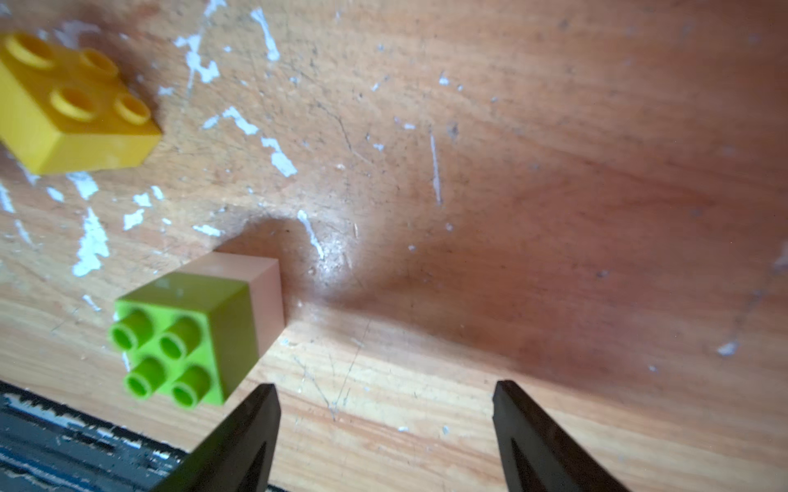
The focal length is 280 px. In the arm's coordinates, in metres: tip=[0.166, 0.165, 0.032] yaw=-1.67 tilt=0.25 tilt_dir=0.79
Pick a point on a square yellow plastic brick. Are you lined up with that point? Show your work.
Square yellow plastic brick: at (75, 124)
Spot straight below the gripper: (397, 353)
Gap right in the picture ≈ -0.092 m
Gap up in the picture ≈ 0.082 m
Picture right, in the arm's axes = (cos(yaw), sin(yaw)) = (cos(-1.67), sin(-1.67)) = (-0.099, -0.995)
Picture up, in the arm's axes = (-sin(yaw), cos(yaw)) = (0.995, -0.099)
Move = gap right * picture right + gap up * picture up = -0.092 * (-0.099, -0.995) + 0.082 * (0.995, -0.099) = (0.091, 0.083) m
Target = tip + move = (0.166, 0.165) + (0.091, 0.083) = (0.257, 0.248) m
Distance to move = sqrt(0.091^2 + 0.083^2) = 0.123 m
Lined up (within 0.02 m)? 0.123 >= 0.02, so no
